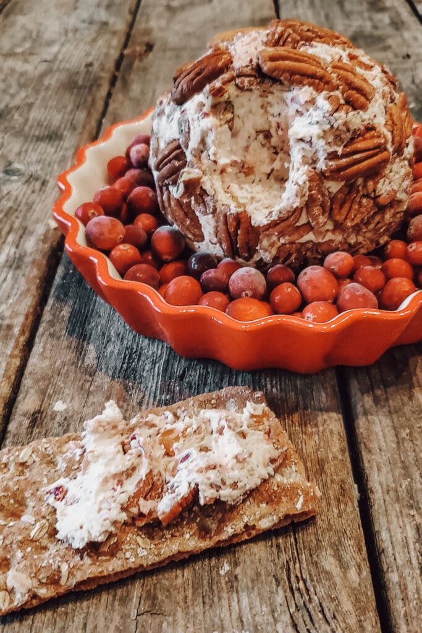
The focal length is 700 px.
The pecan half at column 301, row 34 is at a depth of 0.268 m.
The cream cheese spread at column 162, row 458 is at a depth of 0.244 m.
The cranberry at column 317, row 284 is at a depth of 0.273 m.
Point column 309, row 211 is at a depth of 0.266 m.
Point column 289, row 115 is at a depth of 0.264 m.
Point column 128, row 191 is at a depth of 0.322 m.
